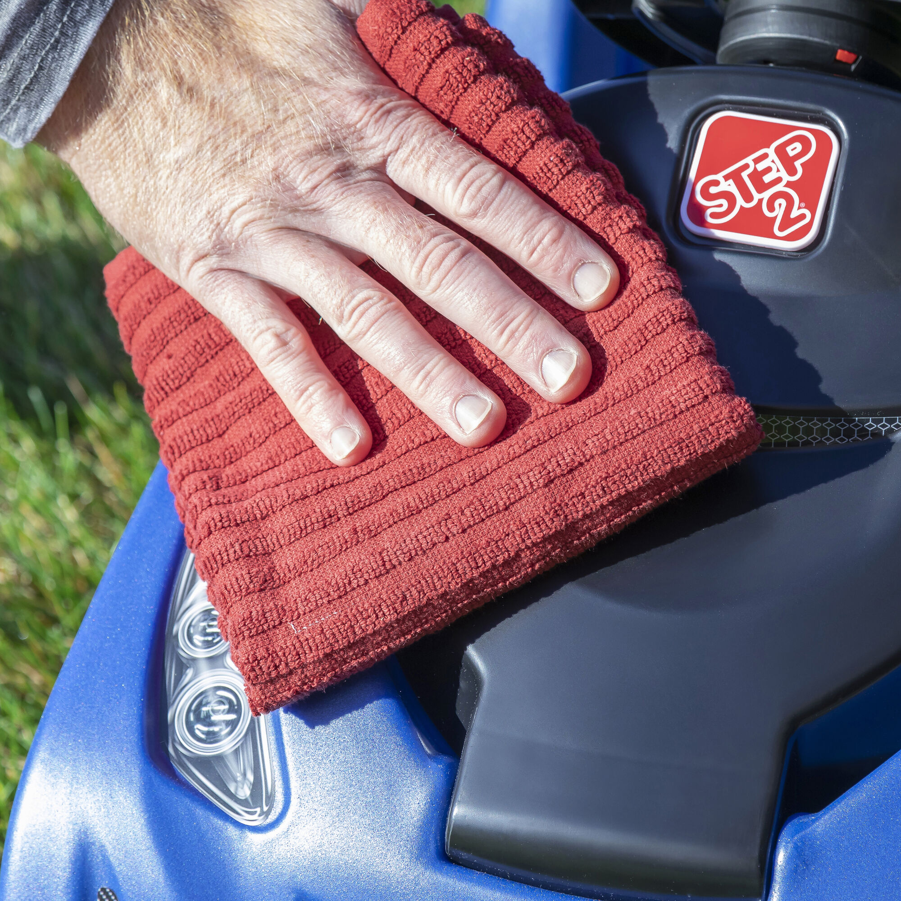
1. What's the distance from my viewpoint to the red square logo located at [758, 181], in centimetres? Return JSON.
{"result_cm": 49}
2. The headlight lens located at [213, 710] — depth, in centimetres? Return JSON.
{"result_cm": 49}
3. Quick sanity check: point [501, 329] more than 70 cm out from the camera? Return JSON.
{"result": false}
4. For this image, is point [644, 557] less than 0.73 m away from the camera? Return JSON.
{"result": true}
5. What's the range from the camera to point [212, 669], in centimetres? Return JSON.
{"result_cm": 50}
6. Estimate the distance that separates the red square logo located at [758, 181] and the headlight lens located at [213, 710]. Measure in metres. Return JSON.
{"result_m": 0.28}
